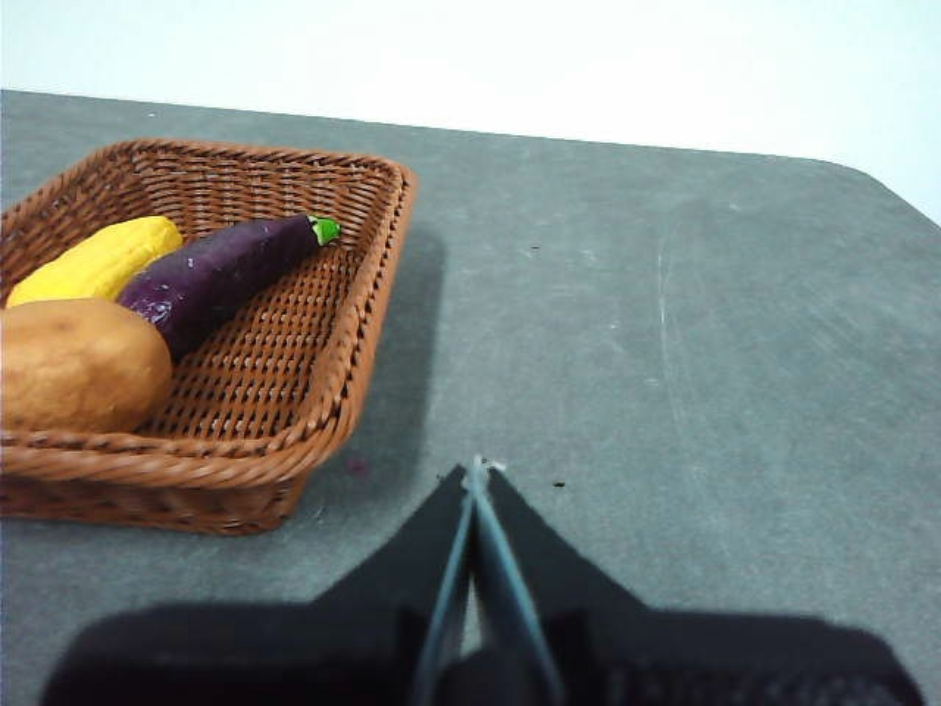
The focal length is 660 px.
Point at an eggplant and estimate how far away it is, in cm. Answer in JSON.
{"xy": [191, 290], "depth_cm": 31.1}
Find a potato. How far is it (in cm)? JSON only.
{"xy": [86, 366], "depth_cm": 24.1}
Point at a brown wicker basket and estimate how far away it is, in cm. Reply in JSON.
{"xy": [266, 400], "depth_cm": 30.8}
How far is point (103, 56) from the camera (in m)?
0.673
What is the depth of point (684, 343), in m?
0.405
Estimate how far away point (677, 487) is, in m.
0.302
